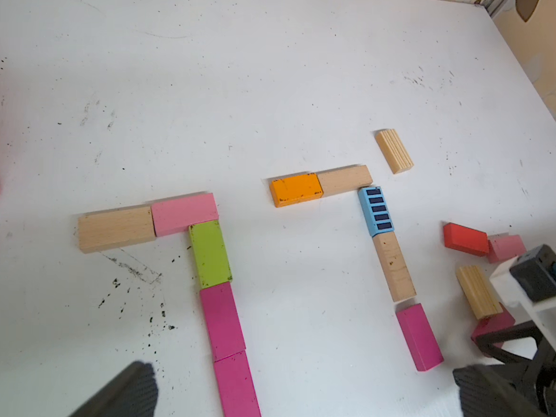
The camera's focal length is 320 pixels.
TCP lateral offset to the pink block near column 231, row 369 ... 7 cm left
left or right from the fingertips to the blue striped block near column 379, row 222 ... Right
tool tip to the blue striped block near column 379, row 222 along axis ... 27 cm
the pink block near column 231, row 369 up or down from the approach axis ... Down
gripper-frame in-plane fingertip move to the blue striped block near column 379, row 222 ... 8 cm right; 11 cm down
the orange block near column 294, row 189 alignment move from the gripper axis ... 2 cm left; 7 cm down
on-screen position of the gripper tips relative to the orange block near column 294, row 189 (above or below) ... Below
